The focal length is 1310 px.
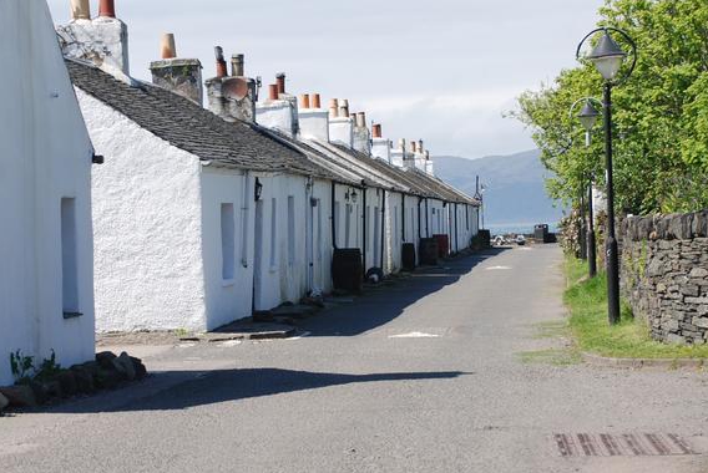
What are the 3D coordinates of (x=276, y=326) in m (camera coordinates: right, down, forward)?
(-1.50, 1.74, 25.34)

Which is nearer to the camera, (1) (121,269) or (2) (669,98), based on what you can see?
(1) (121,269)

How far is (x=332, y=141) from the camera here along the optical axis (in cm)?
6137

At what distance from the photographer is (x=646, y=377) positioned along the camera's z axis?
15.9 meters

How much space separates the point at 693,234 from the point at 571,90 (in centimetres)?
2556

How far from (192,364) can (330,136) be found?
141ft

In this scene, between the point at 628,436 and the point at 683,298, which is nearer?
the point at 628,436

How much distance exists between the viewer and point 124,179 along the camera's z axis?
81.6ft

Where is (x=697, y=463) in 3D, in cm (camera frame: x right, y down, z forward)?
(274, 181, 1042)

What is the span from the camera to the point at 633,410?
1347 centimetres

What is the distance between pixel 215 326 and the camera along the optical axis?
2483 centimetres

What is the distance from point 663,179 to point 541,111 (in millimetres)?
38471

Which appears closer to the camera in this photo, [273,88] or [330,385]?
[330,385]

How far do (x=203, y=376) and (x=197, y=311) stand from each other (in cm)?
648

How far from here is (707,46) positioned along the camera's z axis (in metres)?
31.0

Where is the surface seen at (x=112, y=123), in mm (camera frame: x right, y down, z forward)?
(-4548, -2127, 24864)

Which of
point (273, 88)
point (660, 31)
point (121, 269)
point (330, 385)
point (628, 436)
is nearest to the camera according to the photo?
point (628, 436)

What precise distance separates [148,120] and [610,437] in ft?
51.2

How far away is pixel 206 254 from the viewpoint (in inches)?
960

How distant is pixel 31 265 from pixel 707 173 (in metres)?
10.4

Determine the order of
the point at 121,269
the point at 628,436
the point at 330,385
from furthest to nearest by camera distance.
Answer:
the point at 121,269, the point at 330,385, the point at 628,436

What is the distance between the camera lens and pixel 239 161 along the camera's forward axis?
2719cm

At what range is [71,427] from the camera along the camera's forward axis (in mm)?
13138
